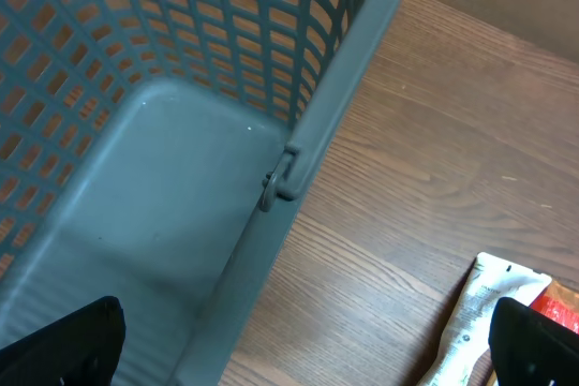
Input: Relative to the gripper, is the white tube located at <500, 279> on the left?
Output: no
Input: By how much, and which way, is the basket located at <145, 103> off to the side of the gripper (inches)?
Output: left: 7.7
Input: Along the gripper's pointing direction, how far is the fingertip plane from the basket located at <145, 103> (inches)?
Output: 14.3
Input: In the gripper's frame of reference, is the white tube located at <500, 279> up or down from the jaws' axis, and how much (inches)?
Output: down: 6.7
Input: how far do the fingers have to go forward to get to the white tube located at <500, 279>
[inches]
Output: 8.7
